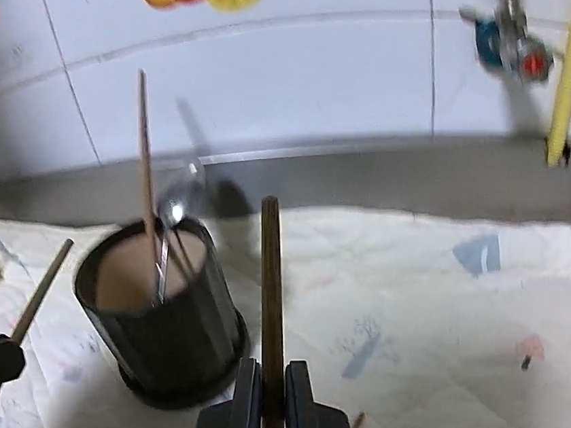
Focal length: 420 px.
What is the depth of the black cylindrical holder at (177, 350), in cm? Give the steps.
True size ≈ 9.3 cm
Opposite edges: (106, 343), (225, 283)
Size in the image = √((225 - 106)² + (343 - 283)²) = 133 px
Depth = focal length · true size / size in the image = 420 · 9.3 / 133 = 29.4 cm
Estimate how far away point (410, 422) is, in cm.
26.5
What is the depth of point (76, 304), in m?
0.408
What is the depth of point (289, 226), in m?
0.385
